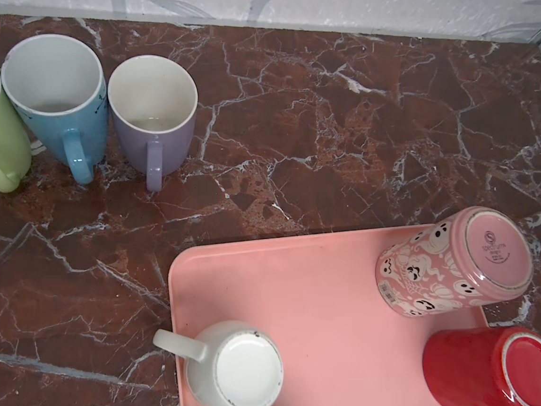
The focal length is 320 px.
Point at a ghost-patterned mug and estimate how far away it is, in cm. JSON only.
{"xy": [465, 263], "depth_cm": 28.3}
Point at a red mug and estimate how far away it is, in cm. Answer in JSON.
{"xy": [493, 373], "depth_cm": 29.6}
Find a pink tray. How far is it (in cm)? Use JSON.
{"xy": [295, 284], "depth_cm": 37.0}
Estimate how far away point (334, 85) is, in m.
0.481
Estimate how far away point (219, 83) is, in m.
0.440
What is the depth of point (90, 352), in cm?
31.2
